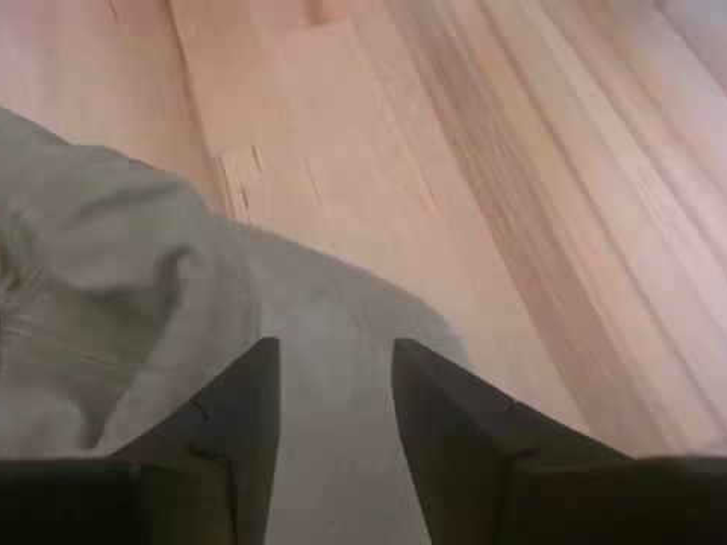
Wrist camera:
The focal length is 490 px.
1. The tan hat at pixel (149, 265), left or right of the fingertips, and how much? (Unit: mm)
Approximately 59 mm left.
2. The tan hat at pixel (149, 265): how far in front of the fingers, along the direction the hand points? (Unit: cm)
Around 5.6 cm to go.
